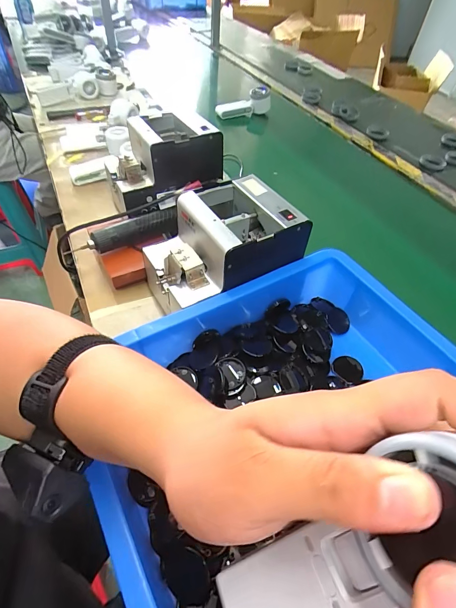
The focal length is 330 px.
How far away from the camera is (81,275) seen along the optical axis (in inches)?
20.47

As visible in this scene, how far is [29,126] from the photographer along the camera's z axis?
1248 millimetres

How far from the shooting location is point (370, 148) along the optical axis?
85.5 cm

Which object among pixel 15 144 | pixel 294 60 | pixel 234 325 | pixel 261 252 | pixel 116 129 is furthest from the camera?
pixel 294 60

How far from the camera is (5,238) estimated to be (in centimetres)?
167.8

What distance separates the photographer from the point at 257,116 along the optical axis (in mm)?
978

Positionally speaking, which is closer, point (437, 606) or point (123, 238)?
point (437, 606)

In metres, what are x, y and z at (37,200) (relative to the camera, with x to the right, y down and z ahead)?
(-0.941, -0.511, 1.644)

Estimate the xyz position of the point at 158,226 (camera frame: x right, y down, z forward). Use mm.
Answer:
(-108, -121, 520)

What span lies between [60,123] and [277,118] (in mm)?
609

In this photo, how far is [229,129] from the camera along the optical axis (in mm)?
1002

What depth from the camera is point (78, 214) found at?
655 millimetres

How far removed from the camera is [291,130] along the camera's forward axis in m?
1.071

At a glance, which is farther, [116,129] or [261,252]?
[116,129]

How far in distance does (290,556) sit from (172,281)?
0.311 m

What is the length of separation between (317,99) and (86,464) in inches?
44.26

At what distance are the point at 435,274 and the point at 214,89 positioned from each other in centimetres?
133.6

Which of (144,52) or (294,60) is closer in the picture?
(294,60)

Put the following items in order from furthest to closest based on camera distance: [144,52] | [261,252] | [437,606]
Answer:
1. [144,52]
2. [261,252]
3. [437,606]

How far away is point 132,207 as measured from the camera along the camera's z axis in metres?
0.560

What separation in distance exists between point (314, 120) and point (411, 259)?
541 millimetres

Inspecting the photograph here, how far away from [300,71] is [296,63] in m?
0.095

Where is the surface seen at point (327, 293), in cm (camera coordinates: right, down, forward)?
(14.5, -1.6, 48.4)
